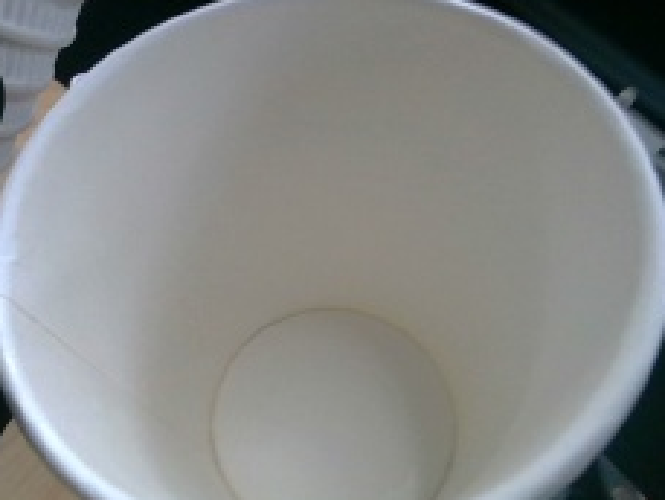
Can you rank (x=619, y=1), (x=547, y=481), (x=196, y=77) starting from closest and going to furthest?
1. (x=547, y=481)
2. (x=196, y=77)
3. (x=619, y=1)

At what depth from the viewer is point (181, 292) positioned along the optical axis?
0.368 ft

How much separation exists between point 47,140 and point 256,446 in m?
0.072

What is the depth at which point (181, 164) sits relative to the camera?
0.329 feet

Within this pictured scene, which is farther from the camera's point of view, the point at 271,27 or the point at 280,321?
the point at 280,321

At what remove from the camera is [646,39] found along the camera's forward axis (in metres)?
1.711

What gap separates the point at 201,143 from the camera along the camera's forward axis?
101 millimetres

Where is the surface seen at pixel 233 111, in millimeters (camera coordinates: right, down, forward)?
(-16, -22, 101)

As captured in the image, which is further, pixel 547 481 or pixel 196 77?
pixel 196 77

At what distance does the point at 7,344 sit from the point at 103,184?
0.030 metres

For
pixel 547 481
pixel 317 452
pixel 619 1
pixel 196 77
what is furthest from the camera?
pixel 619 1

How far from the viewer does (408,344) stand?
0.417 ft

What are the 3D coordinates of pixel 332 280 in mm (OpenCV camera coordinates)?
(0, 6, 129)

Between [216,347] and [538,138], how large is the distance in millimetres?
71

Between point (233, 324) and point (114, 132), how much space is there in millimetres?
51

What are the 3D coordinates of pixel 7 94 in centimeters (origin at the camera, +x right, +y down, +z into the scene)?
(-8.8, -4.2, 16.1)

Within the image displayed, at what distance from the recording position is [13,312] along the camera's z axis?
0.074m

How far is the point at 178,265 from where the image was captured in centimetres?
10.9

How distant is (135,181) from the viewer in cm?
9.6

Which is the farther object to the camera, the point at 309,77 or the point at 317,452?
the point at 317,452

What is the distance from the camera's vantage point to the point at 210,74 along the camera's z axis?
0.316 ft

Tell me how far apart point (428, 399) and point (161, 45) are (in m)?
0.079
